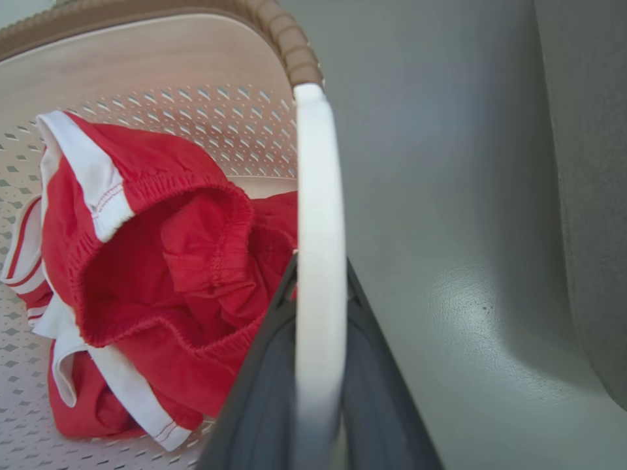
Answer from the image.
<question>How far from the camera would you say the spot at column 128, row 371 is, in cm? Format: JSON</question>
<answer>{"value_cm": 17.7}</answer>
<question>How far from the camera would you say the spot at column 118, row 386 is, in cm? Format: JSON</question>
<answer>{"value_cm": 17.5}</answer>
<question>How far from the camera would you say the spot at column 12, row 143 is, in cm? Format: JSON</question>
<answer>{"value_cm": 21.8}</answer>
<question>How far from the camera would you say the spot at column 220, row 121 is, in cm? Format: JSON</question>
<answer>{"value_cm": 20.6}</answer>
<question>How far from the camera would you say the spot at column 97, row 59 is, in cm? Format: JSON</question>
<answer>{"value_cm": 16.6}</answer>
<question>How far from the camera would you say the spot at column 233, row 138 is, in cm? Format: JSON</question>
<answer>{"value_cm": 21.8}</answer>
